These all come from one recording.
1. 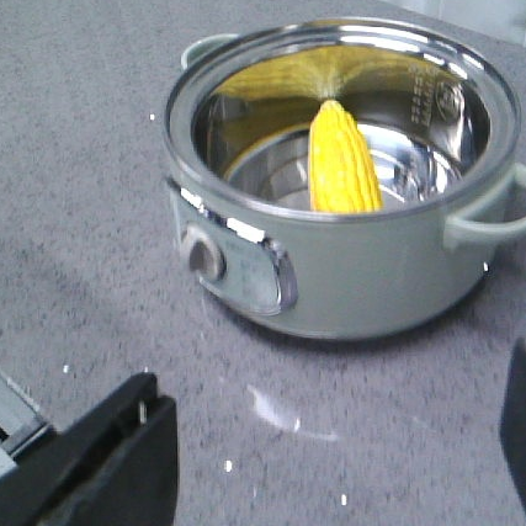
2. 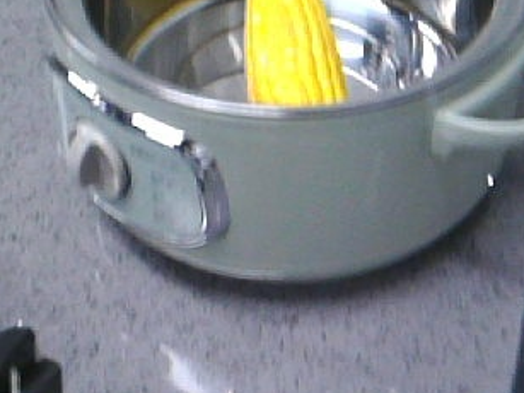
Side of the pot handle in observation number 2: right.
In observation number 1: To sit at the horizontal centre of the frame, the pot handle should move left.
